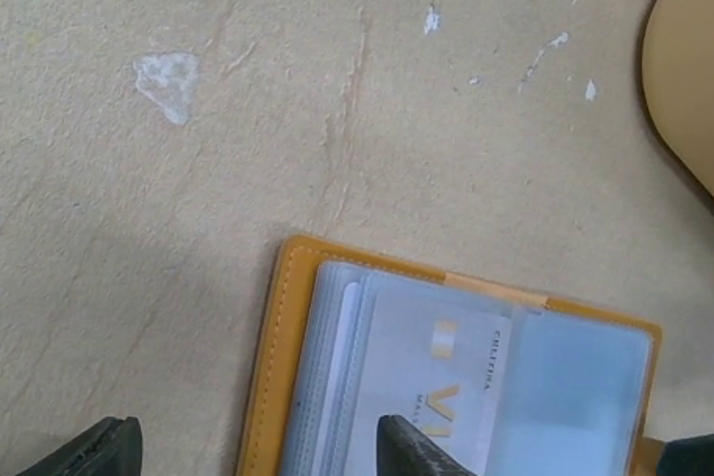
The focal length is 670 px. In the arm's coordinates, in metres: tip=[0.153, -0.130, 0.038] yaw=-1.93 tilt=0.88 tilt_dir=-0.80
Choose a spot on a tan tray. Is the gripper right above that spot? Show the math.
Tan tray: at (713, 141)
Where the gripper would land: (205, 407)
Error right in the image: about 0.174 m
Error up in the image: about 0.083 m
Image right, in the arm's axes = (cos(yaw), sin(yaw)) = (cos(-1.93), sin(-1.93)) = (-0.352, -0.936)
Image up, in the arm's axes = (-sin(yaw), cos(yaw)) = (0.936, -0.352)
Move = error right * image right + error up * image up = 0.174 * (-0.352, -0.936) + 0.083 * (0.936, -0.352) = (0.016, -0.192) m
New position = tip + move = (0.153, -0.130) + (0.016, -0.192) = (0.169, -0.322) m
Length of the move = sqrt(0.016^2 + (-0.192)^2) = 0.193 m
Lined up (within 0.02 m)? 0.193 >= 0.02, so no
